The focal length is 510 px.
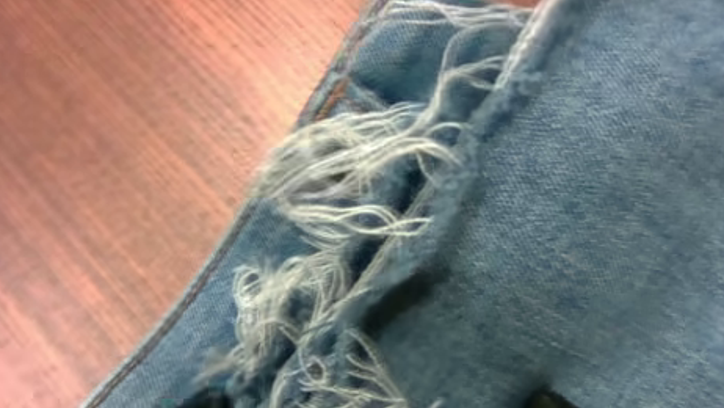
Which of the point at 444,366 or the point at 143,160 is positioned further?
the point at 143,160

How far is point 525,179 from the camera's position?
94 millimetres

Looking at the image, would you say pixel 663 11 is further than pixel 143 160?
No

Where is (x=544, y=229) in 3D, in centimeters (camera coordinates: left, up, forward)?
(-3.3, -0.5, 9.2)

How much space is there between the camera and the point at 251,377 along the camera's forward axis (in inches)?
3.70

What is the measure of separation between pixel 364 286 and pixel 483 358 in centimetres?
2.5

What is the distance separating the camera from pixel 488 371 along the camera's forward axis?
3.57 inches

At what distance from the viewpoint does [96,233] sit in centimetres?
15.8

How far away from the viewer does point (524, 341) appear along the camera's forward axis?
0.090 meters

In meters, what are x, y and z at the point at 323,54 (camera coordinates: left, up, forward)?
(0.012, 0.047, 0.164)

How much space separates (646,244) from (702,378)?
26 millimetres

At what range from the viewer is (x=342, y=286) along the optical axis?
0.307 ft

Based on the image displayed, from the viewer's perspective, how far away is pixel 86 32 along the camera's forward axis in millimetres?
178

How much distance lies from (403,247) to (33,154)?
13.9 cm

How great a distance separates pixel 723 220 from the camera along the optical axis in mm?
94

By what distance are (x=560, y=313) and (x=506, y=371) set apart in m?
0.014

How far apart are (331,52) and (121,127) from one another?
7.2 cm

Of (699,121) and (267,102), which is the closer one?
(699,121)

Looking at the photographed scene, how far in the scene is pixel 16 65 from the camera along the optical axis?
0.178 m

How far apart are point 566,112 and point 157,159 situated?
12.2cm

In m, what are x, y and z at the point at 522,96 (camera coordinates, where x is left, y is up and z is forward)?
(-0.030, 0.020, 0.095)
